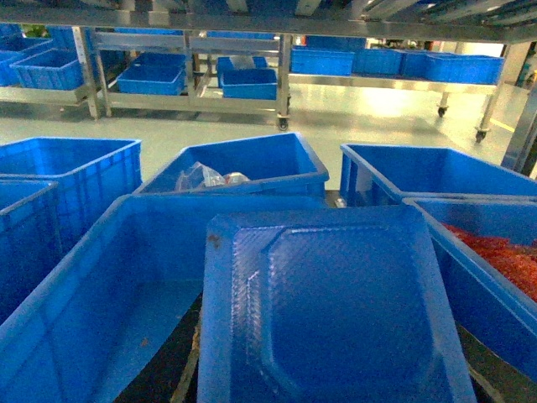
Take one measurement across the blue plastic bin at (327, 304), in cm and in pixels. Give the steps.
Actual size ~ 4.6 cm
Opposite edges: (203, 304), (448, 304)
Apparent size = 448 - 203 = 245 px
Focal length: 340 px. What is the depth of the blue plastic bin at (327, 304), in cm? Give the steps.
Depth = focal length * actual size / apparent size = 340 * 4.6 / 245 = 6.4 cm
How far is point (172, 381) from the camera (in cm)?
5.9
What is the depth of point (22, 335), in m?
0.254
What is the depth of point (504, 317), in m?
0.317
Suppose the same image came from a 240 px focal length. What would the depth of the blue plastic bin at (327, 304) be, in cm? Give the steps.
Depth = focal length * actual size / apparent size = 240 * 4.6 / 245 = 4.5 cm
